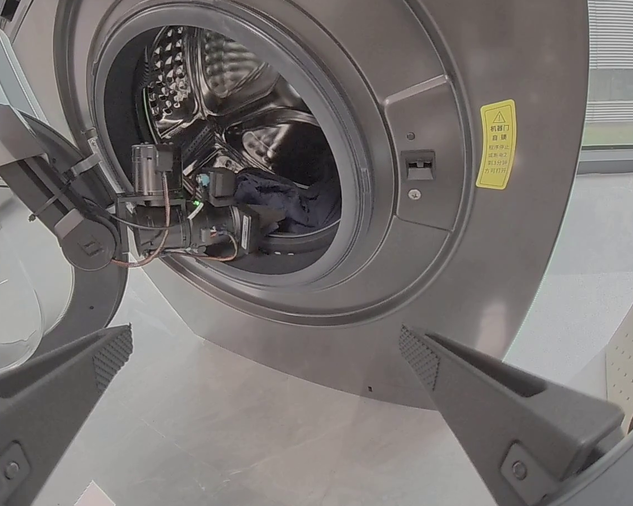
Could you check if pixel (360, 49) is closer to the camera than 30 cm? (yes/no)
Yes
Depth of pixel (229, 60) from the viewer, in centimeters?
Estimated at 43.8 cm.
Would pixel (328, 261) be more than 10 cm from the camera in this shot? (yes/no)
Yes
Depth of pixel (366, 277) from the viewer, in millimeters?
Looks like 279 mm.
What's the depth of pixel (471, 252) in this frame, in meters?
It's 0.208 m away.
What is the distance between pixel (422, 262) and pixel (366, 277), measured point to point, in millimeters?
roughly 59 mm
